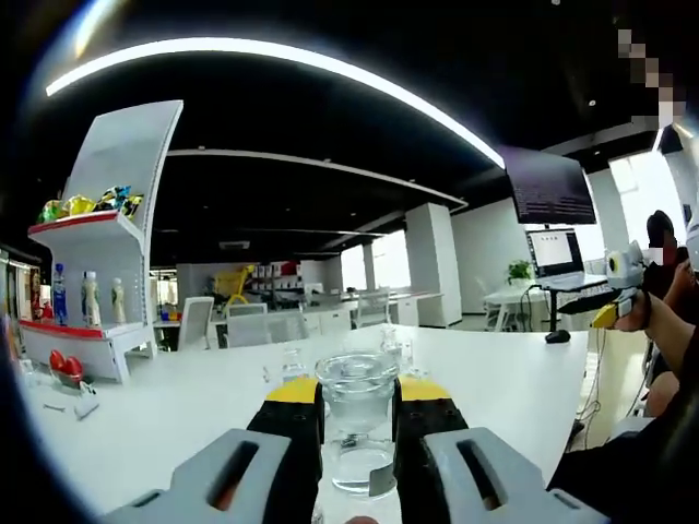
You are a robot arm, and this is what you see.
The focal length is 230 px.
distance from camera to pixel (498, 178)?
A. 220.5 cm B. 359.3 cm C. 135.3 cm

B

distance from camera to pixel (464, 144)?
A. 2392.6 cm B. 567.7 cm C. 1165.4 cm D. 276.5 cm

D

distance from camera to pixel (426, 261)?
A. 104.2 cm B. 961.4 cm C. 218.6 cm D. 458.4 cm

D

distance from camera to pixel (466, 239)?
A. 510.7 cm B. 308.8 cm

A

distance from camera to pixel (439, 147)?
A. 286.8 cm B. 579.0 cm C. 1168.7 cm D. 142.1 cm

A

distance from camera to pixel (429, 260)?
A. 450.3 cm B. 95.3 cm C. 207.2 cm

A

